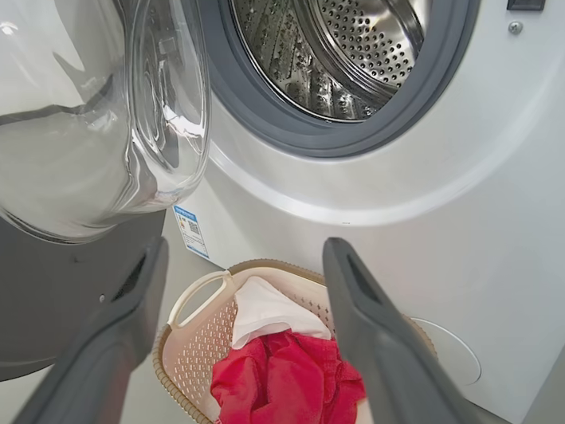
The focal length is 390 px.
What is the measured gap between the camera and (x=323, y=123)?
551 mm

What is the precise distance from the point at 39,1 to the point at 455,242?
42.6 centimetres

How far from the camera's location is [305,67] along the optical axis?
2.716 feet

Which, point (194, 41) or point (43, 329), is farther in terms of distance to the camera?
point (194, 41)

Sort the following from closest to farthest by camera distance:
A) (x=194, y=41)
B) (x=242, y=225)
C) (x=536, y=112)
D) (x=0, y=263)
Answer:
1. (x=0, y=263)
2. (x=536, y=112)
3. (x=194, y=41)
4. (x=242, y=225)

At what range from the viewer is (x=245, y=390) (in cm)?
42.7

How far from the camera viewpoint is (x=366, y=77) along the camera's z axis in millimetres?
839

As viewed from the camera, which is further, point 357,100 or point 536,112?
point 357,100

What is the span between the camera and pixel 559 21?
0.30m

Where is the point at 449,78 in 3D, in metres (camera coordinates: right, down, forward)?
(0.151, -0.122, 0.378)

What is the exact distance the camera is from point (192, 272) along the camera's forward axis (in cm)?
85.1

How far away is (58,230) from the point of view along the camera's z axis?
0.28m

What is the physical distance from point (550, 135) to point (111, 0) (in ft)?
1.17

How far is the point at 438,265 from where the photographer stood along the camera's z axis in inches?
18.28

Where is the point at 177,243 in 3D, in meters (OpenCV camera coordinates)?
(-0.259, 0.078, 0.930)

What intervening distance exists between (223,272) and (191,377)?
0.16 metres

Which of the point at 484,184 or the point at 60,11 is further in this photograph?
the point at 484,184

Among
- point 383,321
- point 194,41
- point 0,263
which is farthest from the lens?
point 194,41

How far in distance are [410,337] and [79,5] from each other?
29.6 centimetres

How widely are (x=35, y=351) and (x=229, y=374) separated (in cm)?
27.3

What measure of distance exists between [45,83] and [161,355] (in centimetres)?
38.0

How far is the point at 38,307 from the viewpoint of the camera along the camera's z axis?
274 mm

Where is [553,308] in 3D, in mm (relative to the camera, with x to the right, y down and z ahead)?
(265, 96, 411)
